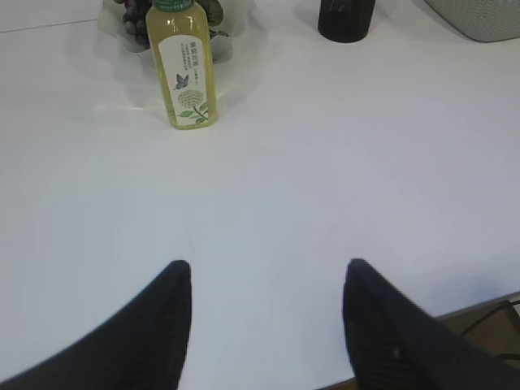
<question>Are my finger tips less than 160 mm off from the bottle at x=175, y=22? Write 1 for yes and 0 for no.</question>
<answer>0</answer>
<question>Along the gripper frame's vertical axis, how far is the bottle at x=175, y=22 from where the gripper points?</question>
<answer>up 78 mm</answer>
